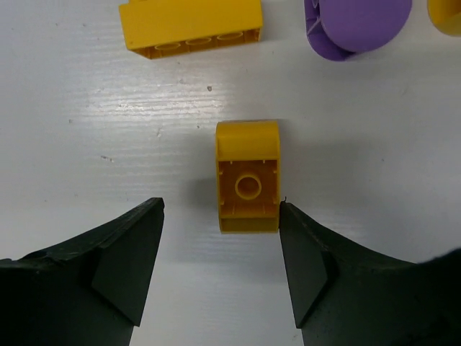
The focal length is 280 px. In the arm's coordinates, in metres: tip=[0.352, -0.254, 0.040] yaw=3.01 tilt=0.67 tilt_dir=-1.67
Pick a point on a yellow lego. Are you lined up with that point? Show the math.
Yellow lego: pixel (160, 28)
Where the gripper would land if it went straight down: (219, 207)
Offset right in the image ≈ -0.026 m
Offset up in the image ≈ 0.085 m
Image right, in the arm's axes = (cos(yaw), sin(yaw)) = (cos(3.01), sin(3.01)) = (-0.991, 0.131)
Image up, in the arm's axes = (-sin(yaw), cos(yaw)) = (-0.131, -0.991)
Move = offset right · image right + offset up · image up = -0.026 · (-0.991, 0.131) + 0.085 · (-0.131, -0.991) = (0.015, -0.088) m
Target = tip + move = (0.352, -0.254) + (0.015, -0.088) = (0.367, -0.342) m
Length of the move = √(0.015² + (-0.088)²) = 0.089 m
Lined up (within 0.02 m)? 0.089 ≥ 0.02, so no
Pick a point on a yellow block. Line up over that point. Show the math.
Yellow block: pixel (445, 14)
Where the gripper would land if it went straight down: (219, 207)
Offset right in the image ≈ 0.112 m
Offset up in the image ≈ 0.098 m
Image right, in the arm's axes = (cos(yaw), sin(yaw)) = (cos(3.01), sin(3.01)) = (-0.991, 0.131)
Image up, in the arm's axes = (-sin(yaw), cos(yaw)) = (-0.131, -0.991)
Move = offset right · image right + offset up · image up = 0.112 · (-0.991, 0.131) + 0.098 · (-0.131, -0.991) = (-0.124, -0.082) m
Target = tip + move = (0.352, -0.254) + (-0.124, -0.082) = (0.228, -0.336) m
Length of the move = √((-0.124)² + (-0.082)²) = 0.149 m
Lined up to begin with (within 0.02 m)? 0.149 ≥ 0.02, so no
